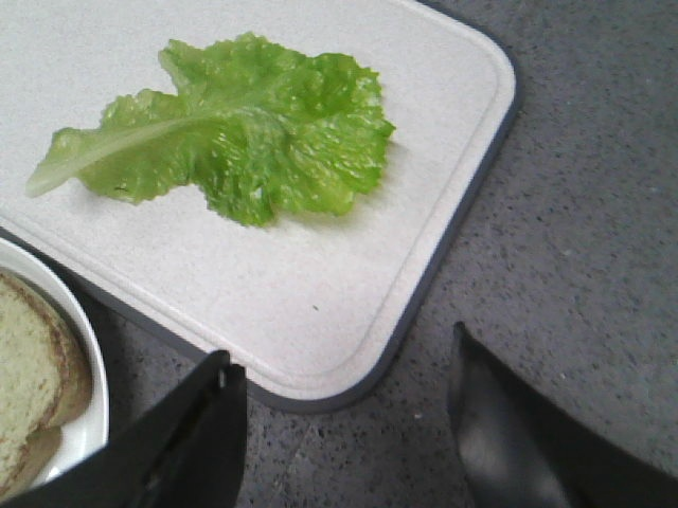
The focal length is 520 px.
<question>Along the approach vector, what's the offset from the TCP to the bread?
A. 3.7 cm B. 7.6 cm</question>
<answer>B</answer>
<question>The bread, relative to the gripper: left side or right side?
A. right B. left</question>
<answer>B</answer>
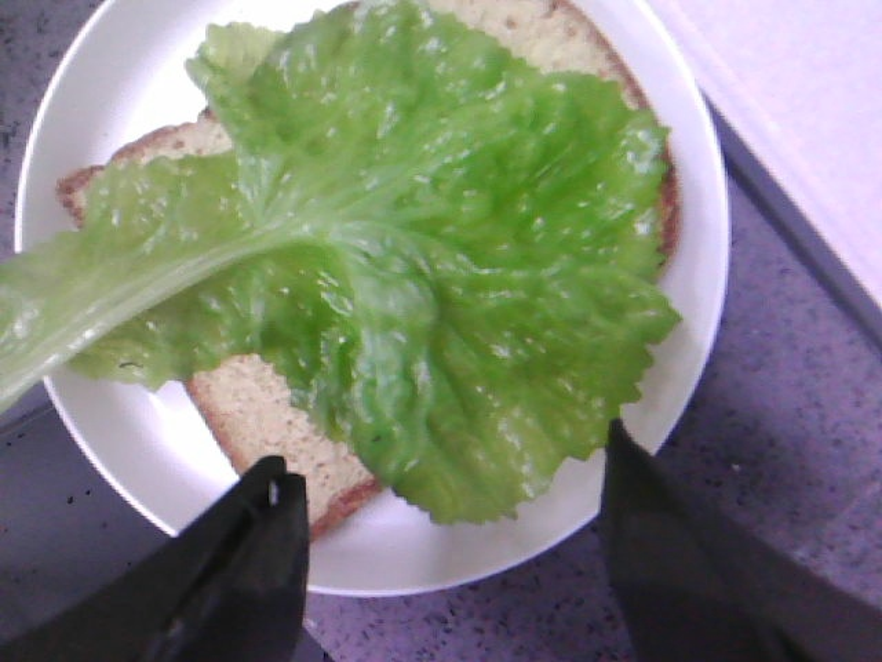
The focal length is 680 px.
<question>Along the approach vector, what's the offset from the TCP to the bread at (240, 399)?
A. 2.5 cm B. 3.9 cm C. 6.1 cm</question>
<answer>C</answer>
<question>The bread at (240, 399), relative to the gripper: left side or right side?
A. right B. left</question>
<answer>B</answer>
